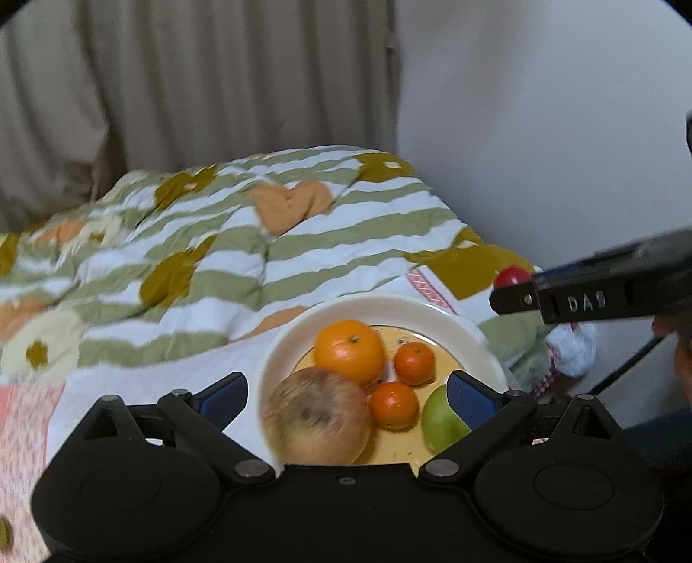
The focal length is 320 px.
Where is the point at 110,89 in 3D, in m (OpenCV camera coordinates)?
(-0.836, -0.752, 0.719)

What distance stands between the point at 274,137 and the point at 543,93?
1019mm

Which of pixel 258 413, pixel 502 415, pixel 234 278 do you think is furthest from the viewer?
pixel 234 278

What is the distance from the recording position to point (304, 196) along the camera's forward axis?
80.3 centimetres

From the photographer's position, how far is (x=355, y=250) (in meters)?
0.697

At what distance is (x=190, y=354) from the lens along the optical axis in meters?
0.472

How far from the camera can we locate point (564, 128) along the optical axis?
20.36 inches

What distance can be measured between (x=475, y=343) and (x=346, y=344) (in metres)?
0.117

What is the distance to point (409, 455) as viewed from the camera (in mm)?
226

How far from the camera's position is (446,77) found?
793mm

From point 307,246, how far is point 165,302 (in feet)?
1.104

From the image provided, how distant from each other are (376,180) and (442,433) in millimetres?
830

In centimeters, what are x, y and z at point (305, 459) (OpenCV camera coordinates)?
(-2.5, 9.6, 17.9)

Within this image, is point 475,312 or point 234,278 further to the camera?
point 234,278

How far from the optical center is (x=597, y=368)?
1.974 feet

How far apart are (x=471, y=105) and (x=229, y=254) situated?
30.46 inches

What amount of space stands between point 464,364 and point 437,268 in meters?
0.291

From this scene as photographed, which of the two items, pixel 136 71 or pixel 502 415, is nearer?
pixel 502 415

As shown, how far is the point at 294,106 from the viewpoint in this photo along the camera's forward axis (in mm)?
1121

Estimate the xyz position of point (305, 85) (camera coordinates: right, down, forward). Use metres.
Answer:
(-0.164, -0.851, 1.063)

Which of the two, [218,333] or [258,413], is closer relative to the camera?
[258,413]

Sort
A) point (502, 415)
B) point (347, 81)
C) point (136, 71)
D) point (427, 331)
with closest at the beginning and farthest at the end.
point (502, 415) < point (427, 331) < point (136, 71) < point (347, 81)

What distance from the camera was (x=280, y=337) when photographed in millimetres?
268
